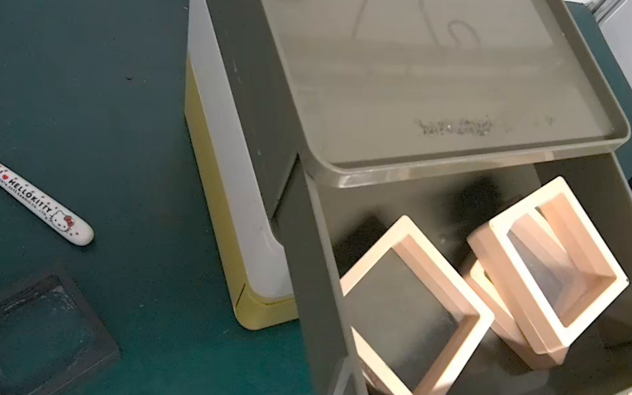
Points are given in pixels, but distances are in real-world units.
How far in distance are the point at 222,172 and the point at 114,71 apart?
171 millimetres

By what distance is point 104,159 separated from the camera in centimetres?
37.3

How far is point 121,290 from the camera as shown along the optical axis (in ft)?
1.080

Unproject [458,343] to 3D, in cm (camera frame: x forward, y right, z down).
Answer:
(19.7, 6.8, 6.5)

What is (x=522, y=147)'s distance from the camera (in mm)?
204

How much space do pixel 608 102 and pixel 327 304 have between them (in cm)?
20.0

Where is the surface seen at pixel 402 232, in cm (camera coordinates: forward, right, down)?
(21.1, 4.3, 1.6)

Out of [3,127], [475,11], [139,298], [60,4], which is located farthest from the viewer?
[60,4]

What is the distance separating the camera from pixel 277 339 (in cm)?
33.8

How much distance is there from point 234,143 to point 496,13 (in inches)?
6.36

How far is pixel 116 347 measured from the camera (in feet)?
0.979

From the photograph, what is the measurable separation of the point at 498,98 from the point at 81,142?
12.13 inches

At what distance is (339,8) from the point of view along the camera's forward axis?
8.21 inches

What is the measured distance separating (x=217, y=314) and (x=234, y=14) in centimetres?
20.0

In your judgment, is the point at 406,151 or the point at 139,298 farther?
the point at 139,298

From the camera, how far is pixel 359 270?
0.660 feet

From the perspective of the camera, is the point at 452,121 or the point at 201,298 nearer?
the point at 452,121

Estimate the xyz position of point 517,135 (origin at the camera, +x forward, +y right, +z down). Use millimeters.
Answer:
(207, 97, -27)

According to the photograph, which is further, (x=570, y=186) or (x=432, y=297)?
(x=570, y=186)

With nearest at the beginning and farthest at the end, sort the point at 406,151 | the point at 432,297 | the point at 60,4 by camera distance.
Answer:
1. the point at 406,151
2. the point at 432,297
3. the point at 60,4

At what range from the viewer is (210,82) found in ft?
0.999

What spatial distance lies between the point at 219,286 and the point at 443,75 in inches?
8.80

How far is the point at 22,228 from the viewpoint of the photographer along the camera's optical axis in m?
0.332
